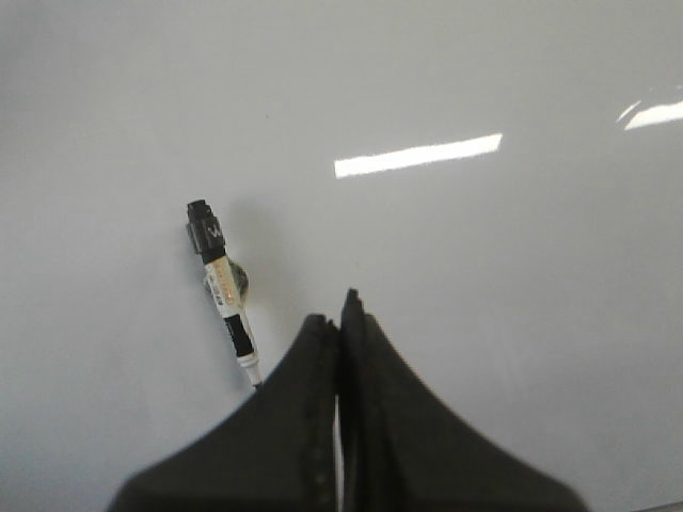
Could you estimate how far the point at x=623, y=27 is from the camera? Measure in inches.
15.3 in.

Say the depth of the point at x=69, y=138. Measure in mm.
373 mm.

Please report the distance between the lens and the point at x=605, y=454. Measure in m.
0.404 m.

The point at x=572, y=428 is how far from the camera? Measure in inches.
15.8 in.

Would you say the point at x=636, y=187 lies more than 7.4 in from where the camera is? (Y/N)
Y.

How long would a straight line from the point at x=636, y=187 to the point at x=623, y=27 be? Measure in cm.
11.8 cm.

